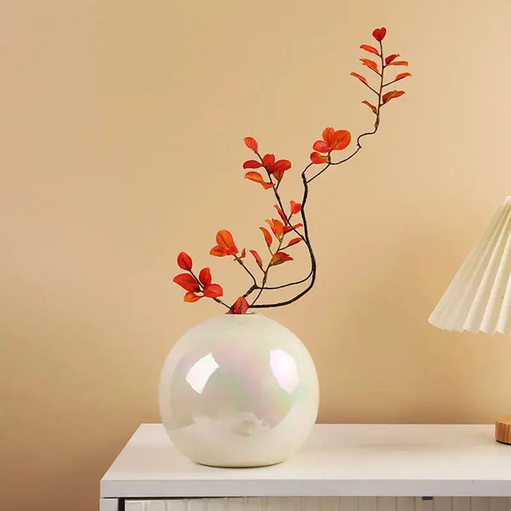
Prompt: Measure longest side of the orange leaf at pixel x=258, y=179. [m]
Response: About 0.04 metres.

Prompt: how wide the white ceramic vase is? [m]
Response: Just about 0.19 metres.

Prompt: How distant is the orange leaf at pixel x=258, y=179 from the artificial branch at pixel x=287, y=225? [m]
Response: Roughly 0.07 metres in a straight line.

Prompt: depth of the artificial branch
[m]
Response: It's roughly 1.40 metres from the lens.

Prompt: Camera-to-orange leaf at pixel x=258, y=179 range? [m]
Response: Somewhere near 1.37 metres.

